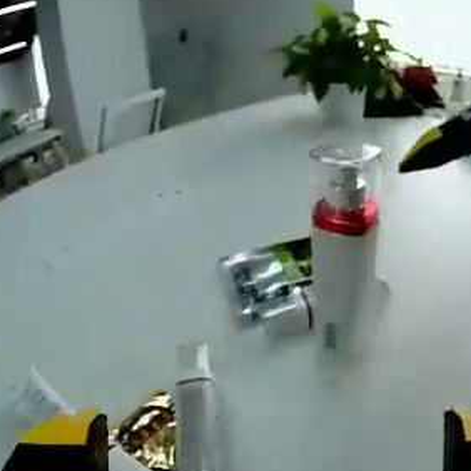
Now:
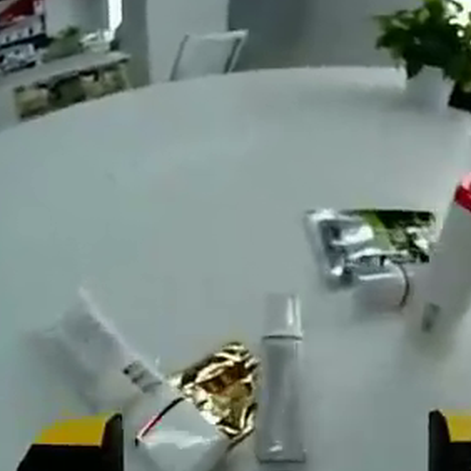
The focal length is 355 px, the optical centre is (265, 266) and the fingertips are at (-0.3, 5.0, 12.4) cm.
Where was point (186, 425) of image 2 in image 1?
[125, 467]
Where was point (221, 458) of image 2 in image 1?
out of view
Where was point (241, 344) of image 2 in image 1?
[166, 393]
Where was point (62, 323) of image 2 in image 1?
[18, 398]
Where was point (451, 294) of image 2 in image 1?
[341, 310]
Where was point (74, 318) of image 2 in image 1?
[26, 392]
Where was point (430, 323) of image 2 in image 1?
[332, 340]
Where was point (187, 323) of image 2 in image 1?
[120, 381]
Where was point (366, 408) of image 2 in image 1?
[283, 429]
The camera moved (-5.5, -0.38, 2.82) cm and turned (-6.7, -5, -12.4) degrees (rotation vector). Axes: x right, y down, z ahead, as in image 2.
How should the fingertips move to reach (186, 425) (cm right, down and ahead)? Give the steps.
Same point in image 1: (125, 467)
Lens distortion: too large to triangulate
Depth ~ 17.1 cm
Right of the camera ~ -4.2 cm
Down from the camera ~ 8.4 cm
From the fingertips = (right, down, depth) - fingertips = (-4.2, 8.4, 17.1) - (-0.3, 5.0, 12.4) = (-3.9, 3.4, 4.7) cm
Between the fingers? no
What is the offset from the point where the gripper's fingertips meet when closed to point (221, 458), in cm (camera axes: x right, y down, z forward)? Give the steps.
Same point in image 1: out of view, so can't triangulate
Depth ~ 17.6 cm
Right of the camera ~ -2.5 cm
Down from the camera ~ 10.7 cm
From the fingertips = (right, down, depth) - fingertips = (-2.5, 10.7, 17.6) - (-0.3, 5.0, 12.4) = (-2.2, 5.7, 5.2) cm
Between the fingers? no
